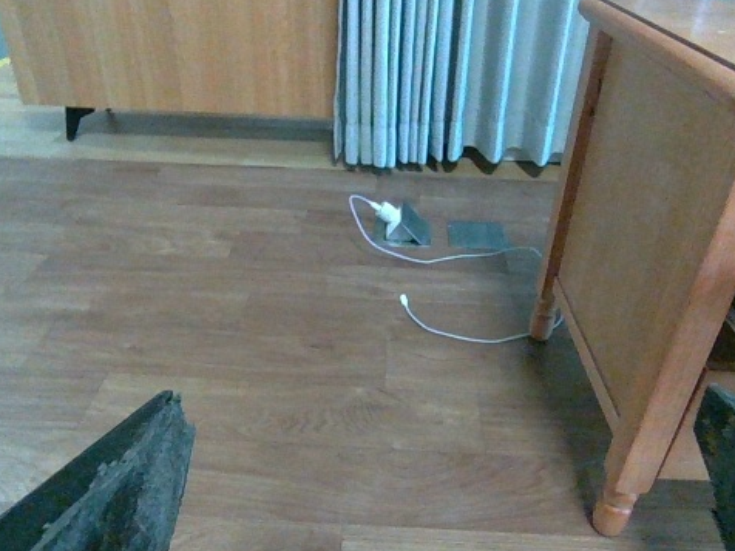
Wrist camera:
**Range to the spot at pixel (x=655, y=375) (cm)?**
Around 55.3cm

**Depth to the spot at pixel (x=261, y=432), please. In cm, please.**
Around 83.3cm

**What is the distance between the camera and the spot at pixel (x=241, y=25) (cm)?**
Around 154.3cm

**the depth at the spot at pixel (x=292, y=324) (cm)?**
Around 104.4cm

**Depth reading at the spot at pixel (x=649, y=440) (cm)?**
Around 59.3cm

